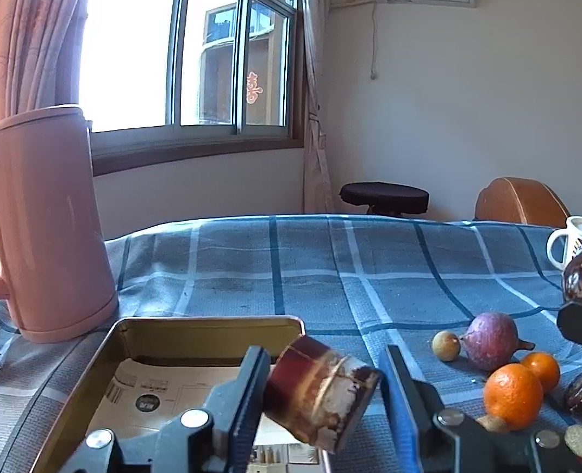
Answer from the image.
Q: Roughly how far is the spot at pixel (332, 128) from the spot at pixel (507, 19) in the actual scene? No need to be exact. Reply in plain English.
A: They're about 1718 mm apart.
Q: Depth reading at the spot at pixel (461, 292)? No need to be exact. Reply in plain English.
A: 370 mm from the camera.
Q: What's the distance from my viewpoint to the spot at pixel (332, 128)? No need to be exact. Reply in plain English.
A: It's 2574 mm away.
Q: If you measured from the camera, how much farther would the spot at pixel (202, 124) be than the spot at pixel (291, 440)? No need to be exact. Reply in plain English.
A: by 1384 mm
Q: I want to know how far the spot at pixel (507, 19) is from the camera. No need to be exact. Reply in plain English.
A: Close to 1722 mm.
Q: Which one's further back, the spot at pixel (511, 344) or the spot at pixel (267, 238)? Reply in plain English.
A: I'd go with the spot at pixel (267, 238).
